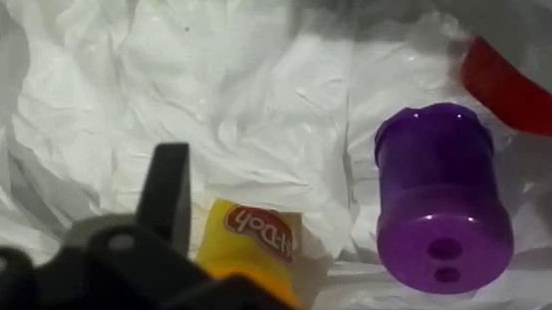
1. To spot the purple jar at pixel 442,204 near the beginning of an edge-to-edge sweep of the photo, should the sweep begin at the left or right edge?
Right
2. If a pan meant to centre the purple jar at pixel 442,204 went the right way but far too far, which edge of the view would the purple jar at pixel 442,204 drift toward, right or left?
Left
